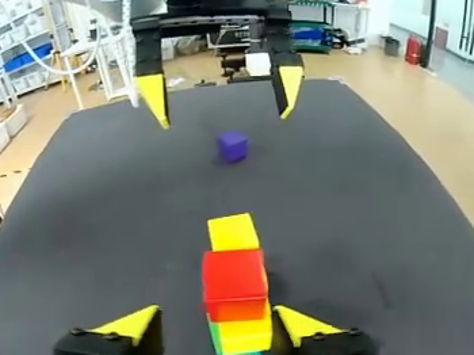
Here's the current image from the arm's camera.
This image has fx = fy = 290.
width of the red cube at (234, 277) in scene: 0.03 m
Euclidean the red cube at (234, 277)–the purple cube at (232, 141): 0.28 m
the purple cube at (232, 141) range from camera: 0.39 m
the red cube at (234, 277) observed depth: 0.14 m
